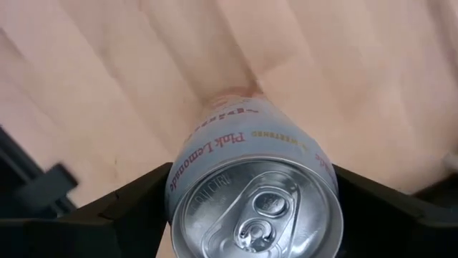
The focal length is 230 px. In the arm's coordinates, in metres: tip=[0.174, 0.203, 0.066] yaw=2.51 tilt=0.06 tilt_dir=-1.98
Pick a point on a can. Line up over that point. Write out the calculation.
Can: at (252, 195)
Where the gripper would land: (250, 170)
Error right in the picture ~ -0.002 m
Error up in the picture ~ 0.007 m (measured in the arm's xy plane; from this camera angle, the point appears below the landing spot)
Picture right, in the arm's axes = (cos(yaw), sin(yaw)) = (cos(2.51), sin(2.51)) = (-0.807, 0.590)
Picture up, in the arm's axes = (-sin(yaw), cos(yaw)) = (-0.590, -0.807)
Move = error right * picture right + error up * picture up = -0.002 * (-0.807, 0.590) + 0.007 * (-0.590, -0.807) = (-0.003, -0.007) m
Target = tip + move = (0.174, 0.203) + (-0.003, -0.007) = (0.171, 0.196) m
Length of the move = sqrt((-0.003)**2 + (-0.007)**2) = 0.008 m
Lined up to begin with (within 0.02 m)? 0.008 < 0.02, so yes
